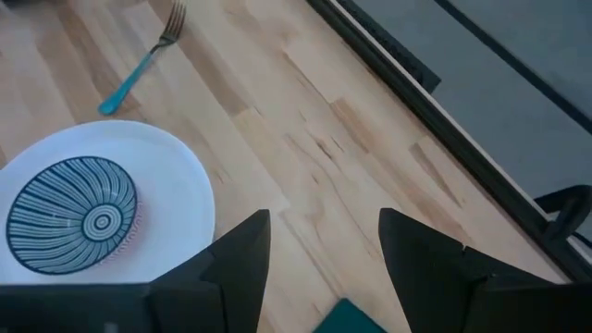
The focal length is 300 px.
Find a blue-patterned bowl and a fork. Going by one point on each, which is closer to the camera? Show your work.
Blue-patterned bowl: pixel (75, 204), depth ≈ 32.1 cm
Fork: pixel (169, 36), depth ≈ 46.1 cm
Depths: 32.1 < 46.1
Closer: blue-patterned bowl
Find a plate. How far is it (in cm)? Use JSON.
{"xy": [163, 166], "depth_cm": 37.3}
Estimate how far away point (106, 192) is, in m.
0.338
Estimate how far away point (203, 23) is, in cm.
47.7
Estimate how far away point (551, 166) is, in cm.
133.8
